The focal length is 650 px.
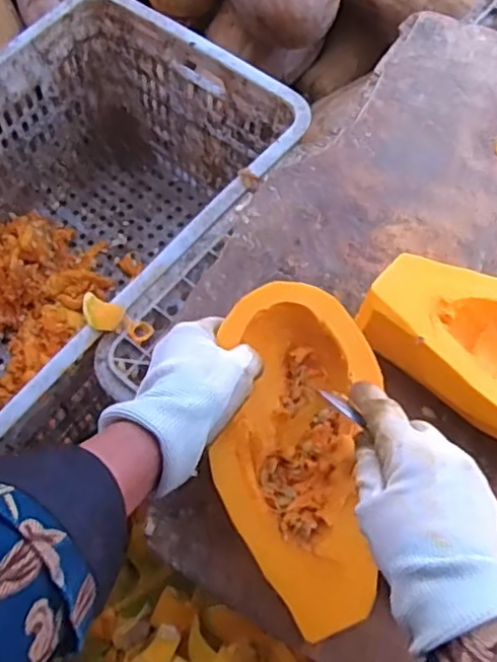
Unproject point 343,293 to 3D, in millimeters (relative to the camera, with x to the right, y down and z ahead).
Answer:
(79, -36, 577)

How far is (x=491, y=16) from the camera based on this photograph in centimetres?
74.2

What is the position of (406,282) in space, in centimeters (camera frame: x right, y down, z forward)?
(11.5, -4.0, 50.1)

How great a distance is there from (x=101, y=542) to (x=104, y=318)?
26.5cm

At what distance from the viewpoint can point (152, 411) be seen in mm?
393

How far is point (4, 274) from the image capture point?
2.703ft

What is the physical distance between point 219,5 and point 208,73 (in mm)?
248

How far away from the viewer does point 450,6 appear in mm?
838

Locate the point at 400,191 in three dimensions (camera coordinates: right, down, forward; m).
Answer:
(0.139, -0.135, 0.618)

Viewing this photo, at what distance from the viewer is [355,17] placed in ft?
3.18

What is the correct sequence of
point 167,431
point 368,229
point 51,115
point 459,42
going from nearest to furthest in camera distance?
point 167,431, point 368,229, point 459,42, point 51,115

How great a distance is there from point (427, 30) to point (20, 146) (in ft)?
1.67

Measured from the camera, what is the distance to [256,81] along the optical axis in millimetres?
704

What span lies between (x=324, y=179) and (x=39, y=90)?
0.40m

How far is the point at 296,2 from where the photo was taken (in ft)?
2.59

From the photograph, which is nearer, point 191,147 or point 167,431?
point 167,431

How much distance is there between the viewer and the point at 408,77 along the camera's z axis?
0.68 m

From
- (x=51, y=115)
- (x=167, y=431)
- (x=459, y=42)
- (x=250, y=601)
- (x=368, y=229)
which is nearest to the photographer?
(x=167, y=431)

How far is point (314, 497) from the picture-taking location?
1.545ft

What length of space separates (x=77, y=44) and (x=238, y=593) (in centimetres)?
66.1

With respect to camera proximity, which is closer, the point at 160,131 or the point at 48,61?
the point at 48,61

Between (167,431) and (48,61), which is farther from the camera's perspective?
(48,61)

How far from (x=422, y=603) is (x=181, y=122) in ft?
2.25
